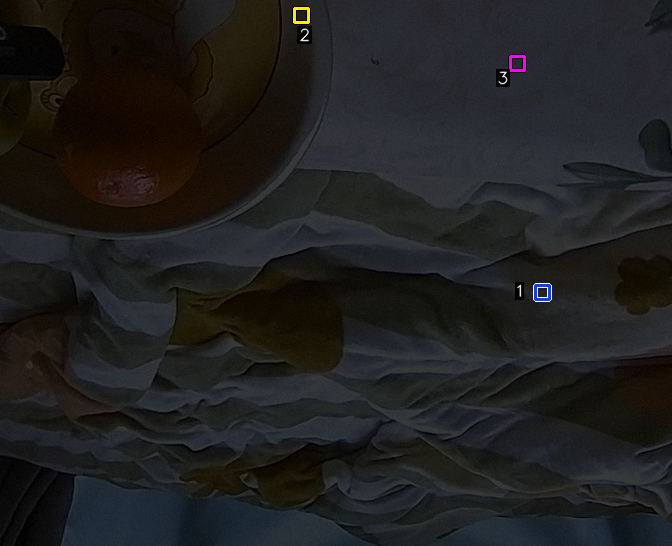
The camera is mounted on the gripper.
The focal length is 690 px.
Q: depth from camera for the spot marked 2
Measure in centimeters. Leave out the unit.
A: 20.8
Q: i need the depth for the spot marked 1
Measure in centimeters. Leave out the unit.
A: 62.8
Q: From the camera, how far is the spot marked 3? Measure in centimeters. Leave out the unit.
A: 25.1
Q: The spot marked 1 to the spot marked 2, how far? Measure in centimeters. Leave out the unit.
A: 47.7
